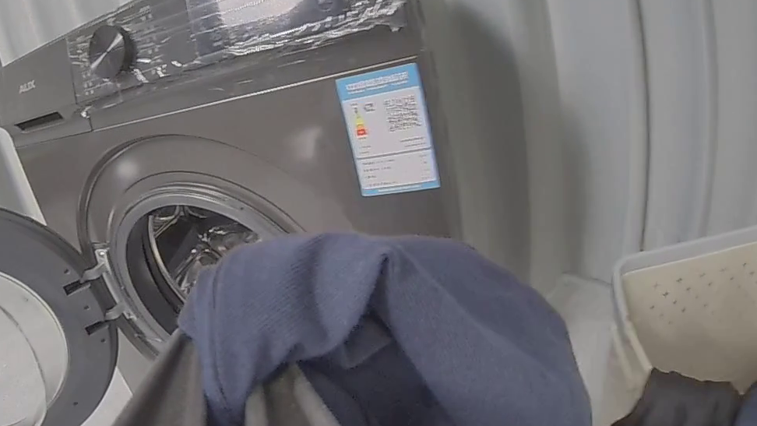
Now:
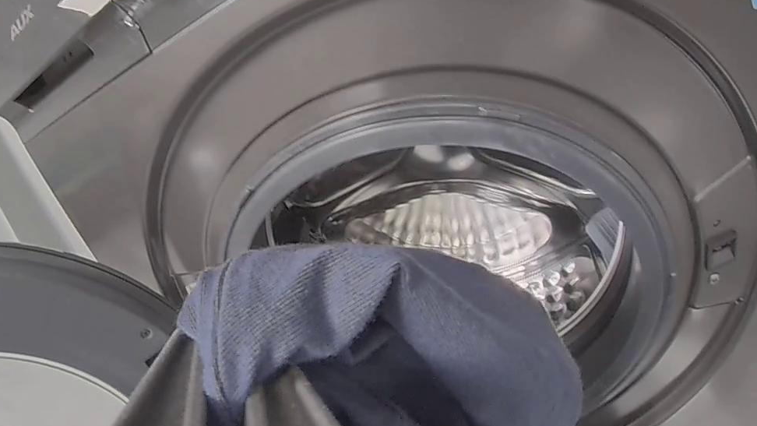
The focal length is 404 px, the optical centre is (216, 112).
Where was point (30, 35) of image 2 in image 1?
[31, 96]
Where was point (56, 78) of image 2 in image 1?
[40, 122]
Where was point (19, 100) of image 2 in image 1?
[17, 126]
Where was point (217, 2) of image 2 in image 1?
[125, 120]
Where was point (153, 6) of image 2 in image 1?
[95, 111]
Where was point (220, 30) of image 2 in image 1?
[125, 132]
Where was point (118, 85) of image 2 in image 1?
[75, 138]
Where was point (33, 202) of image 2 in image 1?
[0, 166]
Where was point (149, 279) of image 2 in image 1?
[75, 242]
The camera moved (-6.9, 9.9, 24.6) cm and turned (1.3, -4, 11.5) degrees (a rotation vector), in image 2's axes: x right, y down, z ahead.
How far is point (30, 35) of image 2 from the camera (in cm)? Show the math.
Same point in image 1: (31, 96)
Lens distortion: too large to triangulate
Estimated depth ~ 29.9 cm
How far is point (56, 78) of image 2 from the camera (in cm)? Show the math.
Same point in image 1: (40, 122)
Lens distortion: too large to triangulate
Estimated depth ~ 31.0 cm
